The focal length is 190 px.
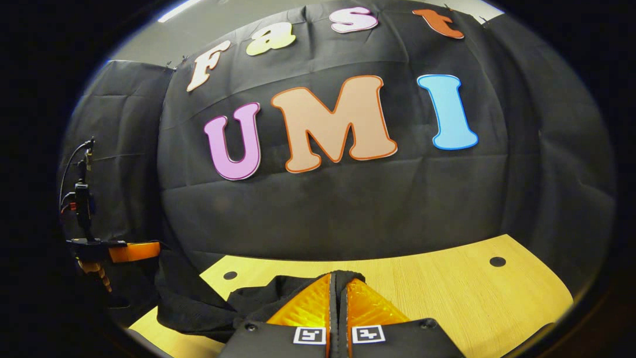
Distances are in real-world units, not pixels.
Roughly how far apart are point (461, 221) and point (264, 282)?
2.221 ft

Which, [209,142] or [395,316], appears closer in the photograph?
[395,316]

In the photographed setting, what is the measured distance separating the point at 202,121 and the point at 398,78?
2.432ft

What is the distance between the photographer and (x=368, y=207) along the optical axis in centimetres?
56.7

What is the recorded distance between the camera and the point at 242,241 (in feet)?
2.256

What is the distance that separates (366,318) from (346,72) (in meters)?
0.664

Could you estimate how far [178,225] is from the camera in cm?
76.7

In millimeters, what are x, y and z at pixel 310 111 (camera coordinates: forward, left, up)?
(570, 25, 240)

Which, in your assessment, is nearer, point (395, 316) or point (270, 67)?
point (395, 316)

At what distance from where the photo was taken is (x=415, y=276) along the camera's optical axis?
404mm

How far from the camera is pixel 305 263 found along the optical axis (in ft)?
1.939

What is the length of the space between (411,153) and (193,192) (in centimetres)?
84.4

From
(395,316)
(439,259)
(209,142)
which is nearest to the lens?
(395,316)

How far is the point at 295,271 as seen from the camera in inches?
21.35

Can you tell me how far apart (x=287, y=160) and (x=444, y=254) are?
2.001ft

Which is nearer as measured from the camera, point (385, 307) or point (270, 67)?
point (385, 307)

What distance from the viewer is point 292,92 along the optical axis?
22.63 inches

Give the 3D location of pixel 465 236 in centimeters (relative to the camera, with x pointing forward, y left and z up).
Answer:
(49.9, -51.2, -20.7)

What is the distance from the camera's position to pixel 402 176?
1.751 ft

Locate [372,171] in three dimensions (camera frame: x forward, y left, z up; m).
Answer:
(0.553, -0.159, 0.029)

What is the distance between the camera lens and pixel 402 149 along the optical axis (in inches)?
20.67

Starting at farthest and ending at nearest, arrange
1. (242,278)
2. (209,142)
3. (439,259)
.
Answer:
(209,142), (242,278), (439,259)

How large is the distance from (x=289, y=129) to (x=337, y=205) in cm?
31.2
